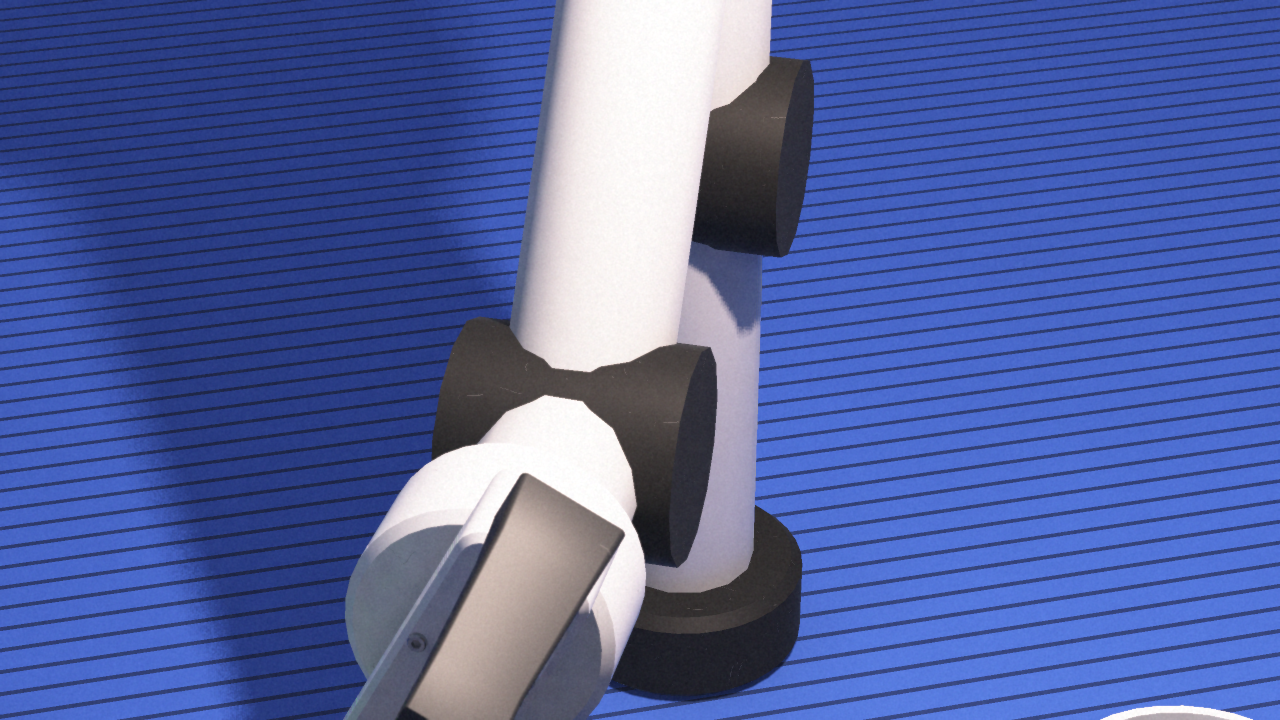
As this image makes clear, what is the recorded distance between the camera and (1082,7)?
149.3 centimetres

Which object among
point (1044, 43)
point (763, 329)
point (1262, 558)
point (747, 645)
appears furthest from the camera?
point (1044, 43)

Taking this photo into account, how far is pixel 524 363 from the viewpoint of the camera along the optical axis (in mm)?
844

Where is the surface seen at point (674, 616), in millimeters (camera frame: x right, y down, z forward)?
(12, 88, 1016)

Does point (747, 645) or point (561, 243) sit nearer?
point (561, 243)

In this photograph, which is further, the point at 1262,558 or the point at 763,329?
the point at 763,329

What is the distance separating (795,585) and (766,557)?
0.051ft

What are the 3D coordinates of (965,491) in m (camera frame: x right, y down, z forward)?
(0.126, 0.051, 1.140)

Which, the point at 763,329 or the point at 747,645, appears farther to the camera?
the point at 763,329

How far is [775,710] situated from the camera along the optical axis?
102.9cm

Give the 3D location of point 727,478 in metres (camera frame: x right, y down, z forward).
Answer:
(0.030, 0.040, 1.007)

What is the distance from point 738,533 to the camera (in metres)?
1.025

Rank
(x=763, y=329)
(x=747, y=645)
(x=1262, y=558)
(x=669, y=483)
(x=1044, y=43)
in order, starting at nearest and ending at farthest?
(x=669, y=483) → (x=747, y=645) → (x=1262, y=558) → (x=763, y=329) → (x=1044, y=43)

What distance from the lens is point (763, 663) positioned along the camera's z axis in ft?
3.399

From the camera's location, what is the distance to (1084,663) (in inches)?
41.40

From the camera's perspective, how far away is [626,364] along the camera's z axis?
33.13 inches

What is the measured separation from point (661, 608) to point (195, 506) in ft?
0.690

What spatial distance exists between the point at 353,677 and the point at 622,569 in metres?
0.292

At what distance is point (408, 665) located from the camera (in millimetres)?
728

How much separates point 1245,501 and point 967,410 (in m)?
0.119

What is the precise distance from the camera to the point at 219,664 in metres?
1.049

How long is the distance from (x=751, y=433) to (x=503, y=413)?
0.187 meters

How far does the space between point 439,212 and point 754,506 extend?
0.330 m
